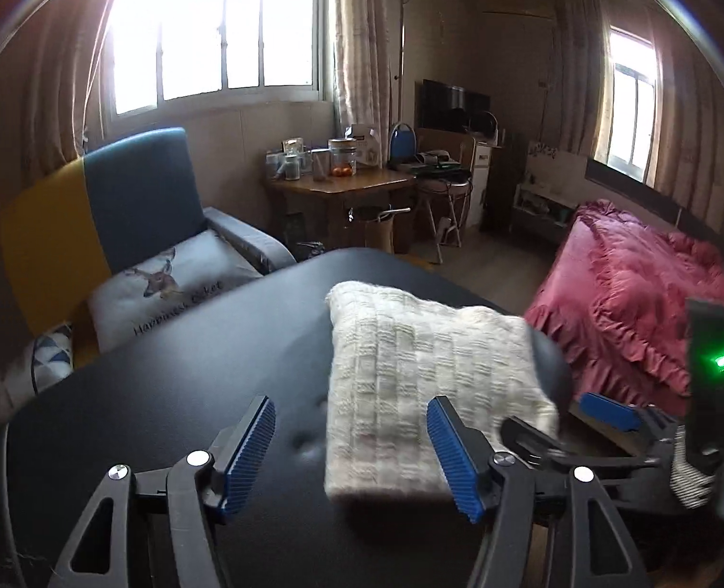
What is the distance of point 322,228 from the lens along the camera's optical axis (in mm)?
1497

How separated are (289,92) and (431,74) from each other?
3.959ft

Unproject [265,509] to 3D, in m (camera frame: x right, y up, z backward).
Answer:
(-0.100, -0.222, -0.234)

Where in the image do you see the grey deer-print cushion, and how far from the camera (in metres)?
[175, 293], 0.718 metres

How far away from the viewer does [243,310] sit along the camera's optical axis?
0.52 metres

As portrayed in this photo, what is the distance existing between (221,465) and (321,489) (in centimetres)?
24.3

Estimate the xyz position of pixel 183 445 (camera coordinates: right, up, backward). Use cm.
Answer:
(-22.4, -18.6, -28.4)

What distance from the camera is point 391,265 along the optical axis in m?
0.64

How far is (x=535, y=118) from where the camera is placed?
1.87 m

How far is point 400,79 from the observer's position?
1.49m

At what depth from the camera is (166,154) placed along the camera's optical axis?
78.0 cm

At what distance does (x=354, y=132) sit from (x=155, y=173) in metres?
0.95

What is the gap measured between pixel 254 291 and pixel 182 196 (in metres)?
0.61

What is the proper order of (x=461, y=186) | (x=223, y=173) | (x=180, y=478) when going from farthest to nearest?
(x=461, y=186) → (x=223, y=173) → (x=180, y=478)

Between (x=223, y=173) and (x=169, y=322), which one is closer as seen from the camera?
(x=169, y=322)

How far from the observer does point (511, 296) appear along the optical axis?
1.42 metres

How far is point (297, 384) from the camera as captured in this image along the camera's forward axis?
1.230ft

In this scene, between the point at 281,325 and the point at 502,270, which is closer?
the point at 281,325
